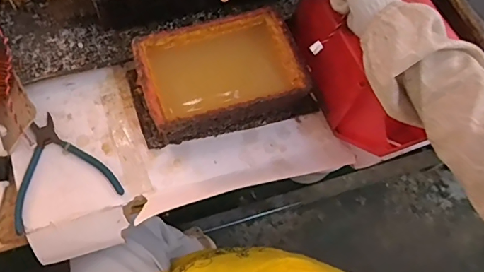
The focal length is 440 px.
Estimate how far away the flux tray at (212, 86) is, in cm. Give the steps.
Endpoints: (132, 96), (299, 58)
Physical size ≈ 22.5 cm
Size in pixels = sqrt((299 - 132)^2 + (96 - 58)^2) = 171 px
Distance from the camera = focal length * physical size / size in pixels = 440 * 22.5 / 171 = 57.9 cm
